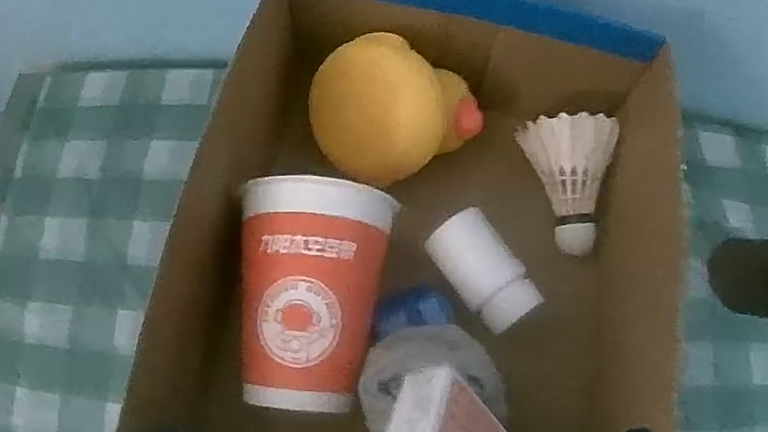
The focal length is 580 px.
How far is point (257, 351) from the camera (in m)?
0.257
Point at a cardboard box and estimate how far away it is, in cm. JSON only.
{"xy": [590, 367], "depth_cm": 31.8}
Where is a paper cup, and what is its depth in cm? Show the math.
Location: (313, 234)
Endpoints: (295, 410), (323, 177)
Apparent size = √((323 - 295)² + (410 - 177)²) = 235 px
Actual size ≈ 10.5 cm
Depth = focal length × actual size / apparent size = 580 × 10.5 / 235 = 25.9 cm
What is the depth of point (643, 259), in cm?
27.1
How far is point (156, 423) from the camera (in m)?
0.227
